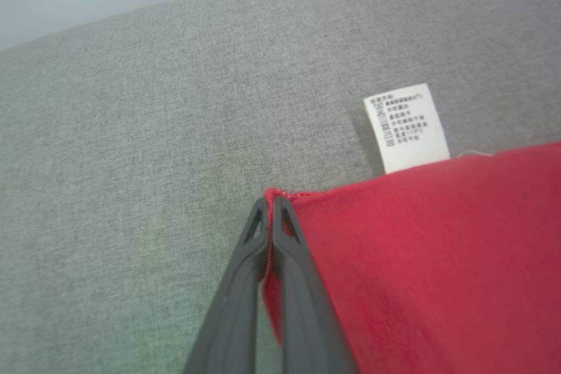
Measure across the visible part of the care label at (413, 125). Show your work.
Actual size ~ 2.9 cm
Edge pixels: (375, 137), (439, 118)
Size in pixels = sqrt((439 - 375)**2 + (137 - 118)**2) = 67 px
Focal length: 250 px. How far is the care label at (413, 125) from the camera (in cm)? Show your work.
Distance from the camera = focal length * actual size / size in pixels = 250 * 2.9 / 67 = 10.8 cm
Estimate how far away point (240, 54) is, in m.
0.133
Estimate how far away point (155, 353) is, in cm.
9.2
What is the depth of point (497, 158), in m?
0.102
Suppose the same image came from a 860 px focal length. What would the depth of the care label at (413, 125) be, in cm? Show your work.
Distance from the camera = focal length * actual size / size in pixels = 860 * 2.9 / 67 = 37.2 cm
